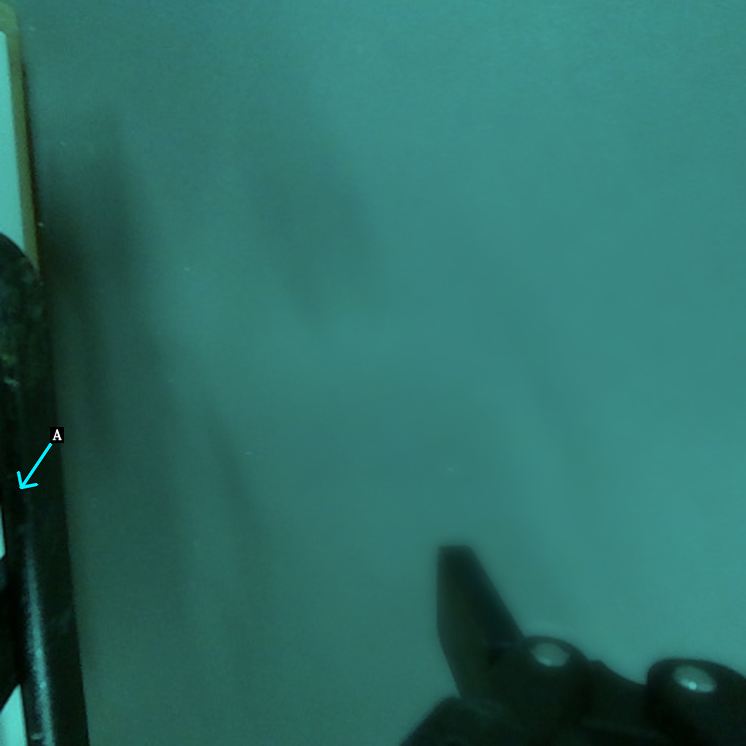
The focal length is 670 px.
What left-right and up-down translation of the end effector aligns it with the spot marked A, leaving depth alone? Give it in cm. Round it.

left 4 centimetres; up 4 centimetres

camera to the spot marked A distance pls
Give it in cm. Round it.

12 centimetres

